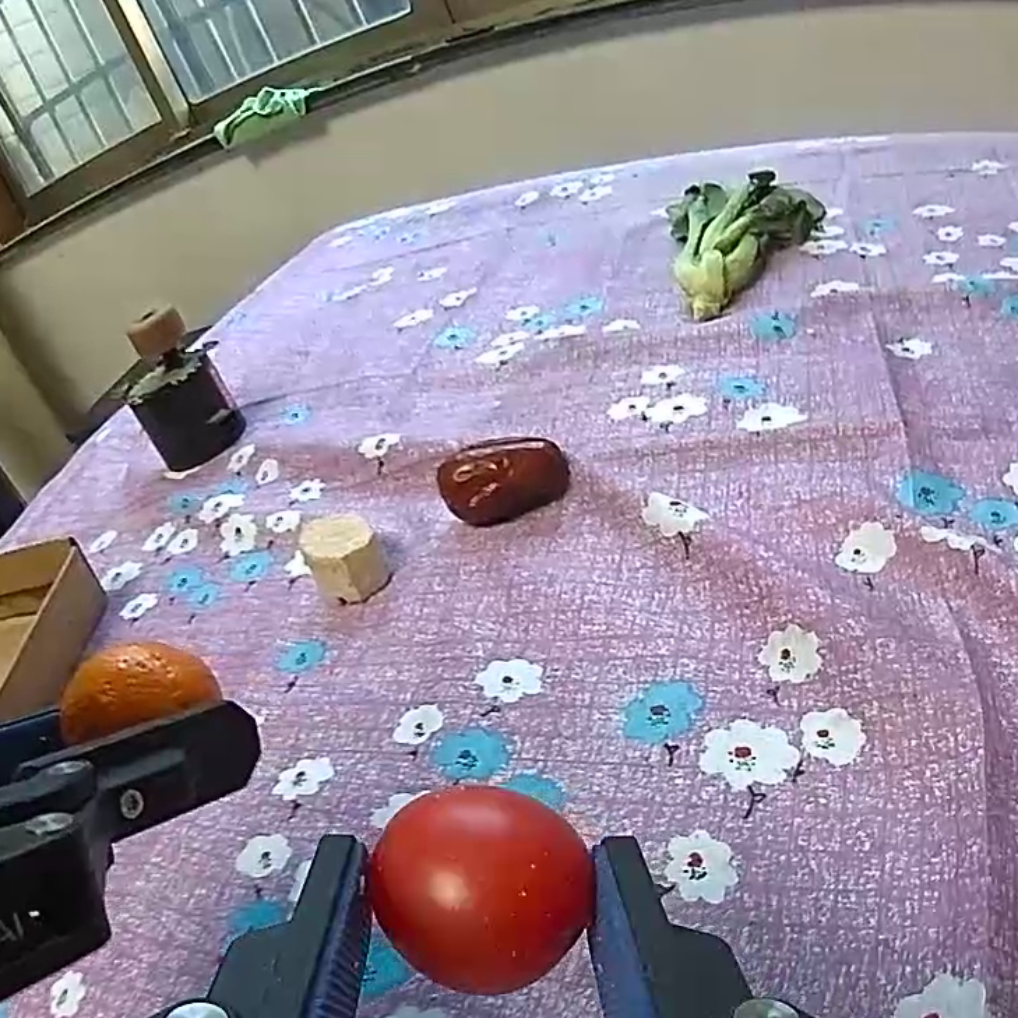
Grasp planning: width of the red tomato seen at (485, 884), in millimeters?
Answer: 29
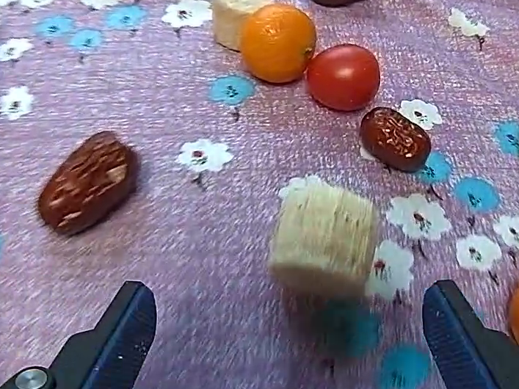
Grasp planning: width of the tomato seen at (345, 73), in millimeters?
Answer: 32
